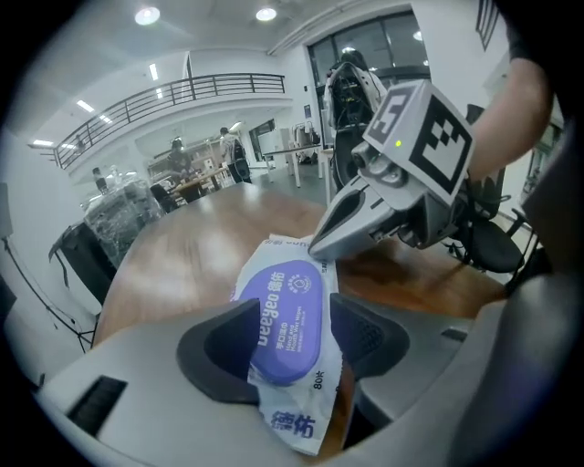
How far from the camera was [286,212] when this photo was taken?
324 millimetres

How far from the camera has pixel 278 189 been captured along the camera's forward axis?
3.10 m

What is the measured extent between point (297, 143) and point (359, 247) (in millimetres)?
5317

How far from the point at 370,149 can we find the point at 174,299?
31.5 centimetres

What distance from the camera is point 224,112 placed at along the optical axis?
3088 mm

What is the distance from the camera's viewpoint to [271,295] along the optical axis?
12.6 cm

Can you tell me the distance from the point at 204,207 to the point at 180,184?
2104 millimetres

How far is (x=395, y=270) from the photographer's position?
0.15 meters

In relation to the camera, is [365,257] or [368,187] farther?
[365,257]

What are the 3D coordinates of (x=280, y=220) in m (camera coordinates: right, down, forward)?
(-0.027, -0.023, 0.297)

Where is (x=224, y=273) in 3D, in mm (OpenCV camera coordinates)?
(-104, 65, 192)

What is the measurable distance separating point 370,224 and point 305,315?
9.6cm

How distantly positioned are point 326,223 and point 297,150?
2.71 meters

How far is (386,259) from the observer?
0.17 metres

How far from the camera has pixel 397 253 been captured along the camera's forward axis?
0.17m

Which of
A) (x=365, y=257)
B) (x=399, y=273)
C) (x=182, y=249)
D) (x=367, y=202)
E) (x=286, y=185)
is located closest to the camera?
(x=367, y=202)

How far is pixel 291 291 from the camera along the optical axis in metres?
0.13

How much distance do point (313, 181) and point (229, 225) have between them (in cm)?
319.8

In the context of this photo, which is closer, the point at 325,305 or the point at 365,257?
the point at 325,305

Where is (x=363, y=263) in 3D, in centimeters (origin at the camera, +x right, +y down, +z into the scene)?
(9.7, 4.5, 17.5)

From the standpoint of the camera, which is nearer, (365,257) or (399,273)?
(399,273)

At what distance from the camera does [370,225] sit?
10.8 centimetres

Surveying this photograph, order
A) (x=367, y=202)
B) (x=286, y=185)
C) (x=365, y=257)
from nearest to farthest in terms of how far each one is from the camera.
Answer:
(x=367, y=202) → (x=365, y=257) → (x=286, y=185)
